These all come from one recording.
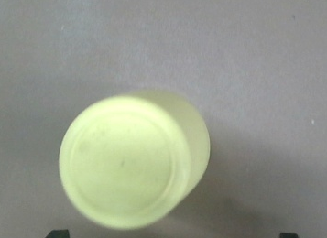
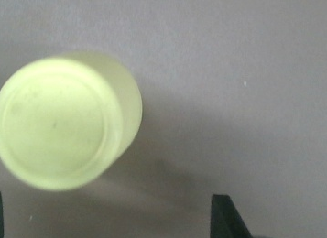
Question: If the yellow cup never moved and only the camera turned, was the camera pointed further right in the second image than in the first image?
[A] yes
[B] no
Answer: [A]

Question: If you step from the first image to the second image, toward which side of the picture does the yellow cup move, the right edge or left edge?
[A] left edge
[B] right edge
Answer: [A]

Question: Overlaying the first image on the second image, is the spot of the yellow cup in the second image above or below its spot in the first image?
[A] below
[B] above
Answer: [B]

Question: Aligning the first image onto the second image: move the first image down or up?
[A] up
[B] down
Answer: [A]

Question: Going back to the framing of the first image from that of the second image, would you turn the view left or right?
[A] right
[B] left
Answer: [B]

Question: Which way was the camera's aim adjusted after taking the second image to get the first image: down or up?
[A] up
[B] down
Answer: [A]

